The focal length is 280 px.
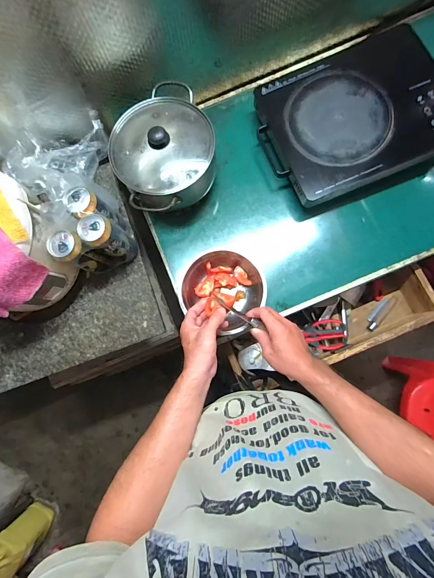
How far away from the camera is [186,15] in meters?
0.54

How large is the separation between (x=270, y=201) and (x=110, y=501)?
0.64 metres

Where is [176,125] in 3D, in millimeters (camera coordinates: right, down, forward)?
(-82, -334, 571)

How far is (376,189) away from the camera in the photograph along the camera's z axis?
66.6 cm

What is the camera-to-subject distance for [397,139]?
2.679 ft

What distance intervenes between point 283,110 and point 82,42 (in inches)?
16.56

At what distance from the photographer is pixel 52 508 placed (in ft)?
4.50

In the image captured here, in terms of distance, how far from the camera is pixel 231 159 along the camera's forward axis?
2.340 feet

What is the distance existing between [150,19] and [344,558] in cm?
79.7

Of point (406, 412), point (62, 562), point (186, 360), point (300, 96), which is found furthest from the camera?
point (406, 412)

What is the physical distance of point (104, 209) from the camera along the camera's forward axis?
23.17 inches

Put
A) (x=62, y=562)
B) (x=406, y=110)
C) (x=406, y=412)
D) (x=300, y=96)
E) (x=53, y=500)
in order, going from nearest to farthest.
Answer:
(x=62, y=562) < (x=300, y=96) < (x=406, y=110) < (x=406, y=412) < (x=53, y=500)

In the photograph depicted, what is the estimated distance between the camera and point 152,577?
0.699ft

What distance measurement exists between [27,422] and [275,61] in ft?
5.75

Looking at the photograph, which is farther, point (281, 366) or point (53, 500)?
point (53, 500)

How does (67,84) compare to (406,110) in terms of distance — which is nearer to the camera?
(67,84)

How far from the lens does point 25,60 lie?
512 mm

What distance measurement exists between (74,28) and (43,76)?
4.49 inches

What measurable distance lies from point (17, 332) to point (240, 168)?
691 mm

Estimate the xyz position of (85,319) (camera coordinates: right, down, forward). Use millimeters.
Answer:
(-321, 73, 689)

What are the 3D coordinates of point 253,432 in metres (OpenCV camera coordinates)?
(0.048, 0.186, 0.366)

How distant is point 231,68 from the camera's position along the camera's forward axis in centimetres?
69.7
